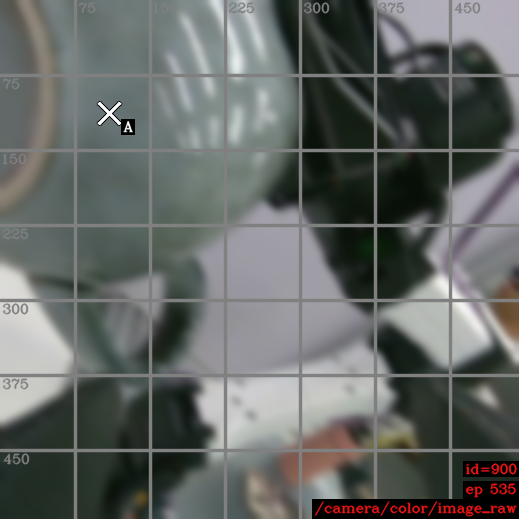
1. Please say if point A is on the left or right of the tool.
left
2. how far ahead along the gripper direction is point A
approximately 15 mm
